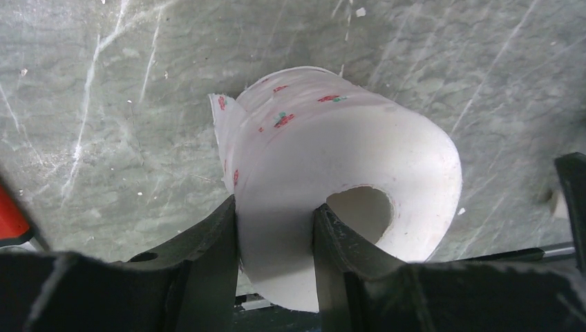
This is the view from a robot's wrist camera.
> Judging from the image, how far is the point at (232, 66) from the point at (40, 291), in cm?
It comes to 19.2 cm.
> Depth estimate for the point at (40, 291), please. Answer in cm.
It's about 3.1 cm away.
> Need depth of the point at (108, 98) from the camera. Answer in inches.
Looks like 7.5 in.
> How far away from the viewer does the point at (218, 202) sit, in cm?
24.2 cm or so.
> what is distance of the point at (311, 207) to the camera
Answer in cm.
I'd estimate 12.3 cm.
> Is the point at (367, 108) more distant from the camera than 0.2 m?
nope
